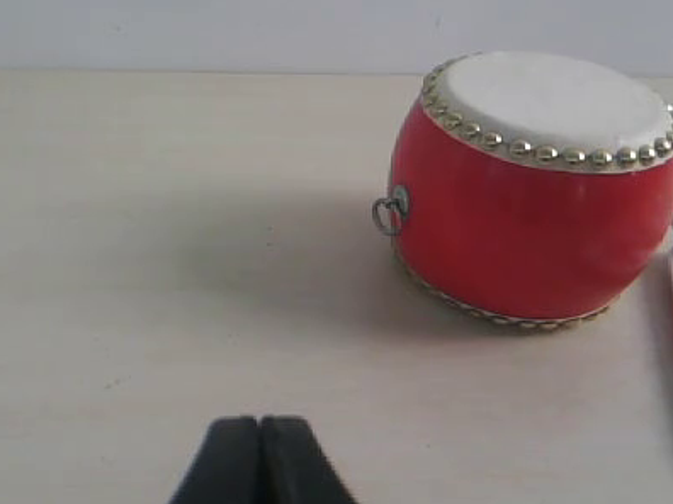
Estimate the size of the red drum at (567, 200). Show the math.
Actual size ≈ 13.3 cm
Opposite edges: (398, 140), (664, 235)
Size in the image = √((664 - 398)² + (235 - 140)²) = 282 px
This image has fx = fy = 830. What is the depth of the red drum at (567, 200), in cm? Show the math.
Depth = focal length × actual size / size in the image = 830 × 13.3 / 282 = 39.1 cm
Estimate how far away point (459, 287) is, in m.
0.419
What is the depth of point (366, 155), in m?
0.575
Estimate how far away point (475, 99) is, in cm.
39.8
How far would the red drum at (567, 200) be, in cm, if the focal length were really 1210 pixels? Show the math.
Depth = focal length × actual size / size in the image = 1210 × 13.3 / 282 = 57.1 cm
